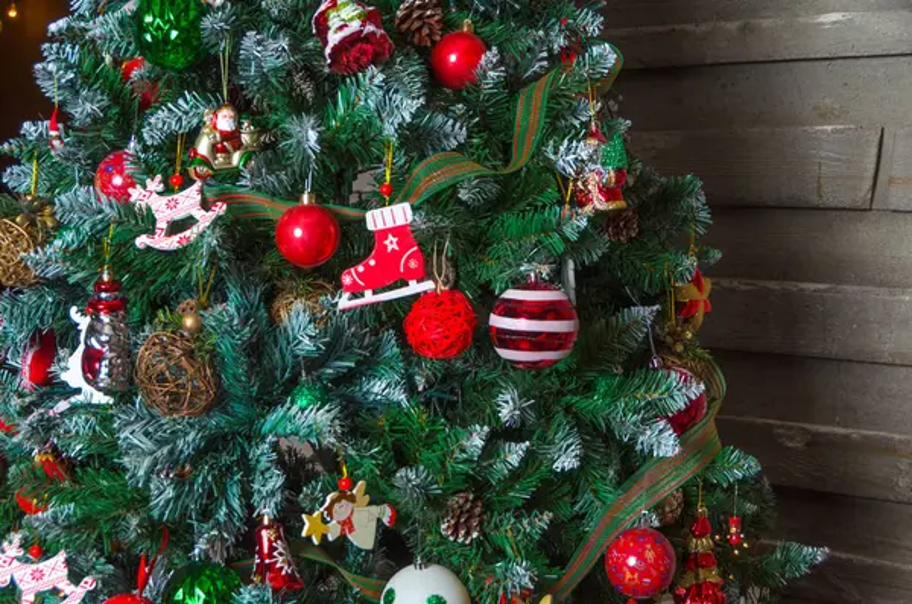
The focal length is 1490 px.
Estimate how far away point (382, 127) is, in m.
1.37
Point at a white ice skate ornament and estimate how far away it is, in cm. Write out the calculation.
Pixel: (386, 260)
Edge pixels: (365, 305), (411, 206)
Span in the image = sqrt((411 - 365)^2 + (305 - 206)^2) = 109 px
Real span ≈ 9.9 cm
Depth = focal length * real span / span in the image = 1490 * 9.9 / 109 = 135.3 cm
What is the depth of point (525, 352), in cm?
137.7
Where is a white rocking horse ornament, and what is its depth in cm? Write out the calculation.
Pixel: (174, 213)
Edge pixels: (129, 200), (222, 213)
Span in the image = sqrt((222 - 129)^2 + (213 - 200)^2) = 94 px
Real span ≈ 8.4 cm
Depth = focal length * real span / span in the image = 1490 * 8.4 / 94 = 133.1 cm
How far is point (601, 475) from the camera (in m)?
1.49
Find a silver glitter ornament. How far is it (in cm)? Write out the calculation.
Pixel: (107, 338)
Edge pixels: (105, 268), (107, 391)
Span in the image = sqrt((107 - 105)^2 + (391 - 268)^2) = 123 px
Real span ≈ 11.5 cm
Depth = focal length * real span / span in the image = 1490 * 11.5 / 123 = 139.3 cm
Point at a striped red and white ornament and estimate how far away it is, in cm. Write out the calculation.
Pixel: (534, 326)
Edge pixels: (491, 335), (576, 317)
Span in the image = sqrt((576 - 491)^2 + (335 - 317)^2) = 87 px
Real span ≈ 8.1 cm
Depth = focal length * real span / span in the image = 1490 * 8.1 / 87 = 138.7 cm
